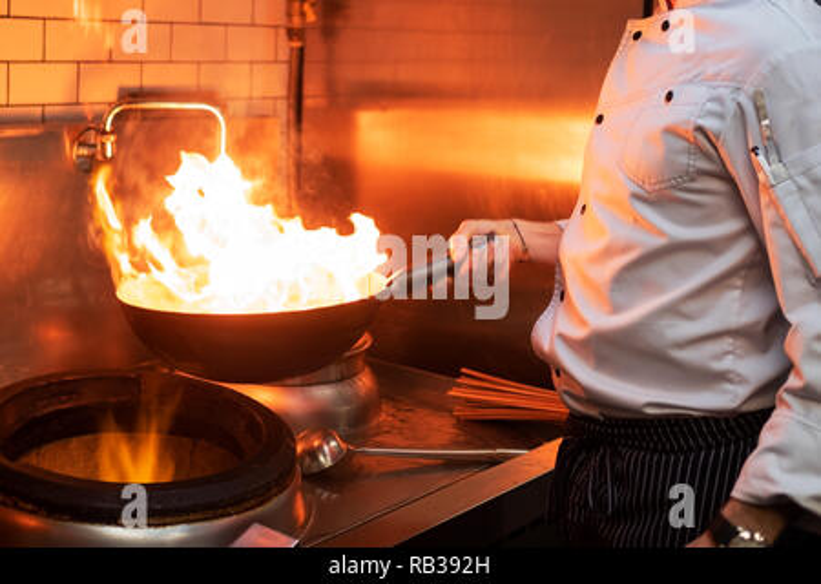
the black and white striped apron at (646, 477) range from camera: 2.1 metres
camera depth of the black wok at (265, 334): 2.2 metres
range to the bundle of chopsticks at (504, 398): 2.6 metres
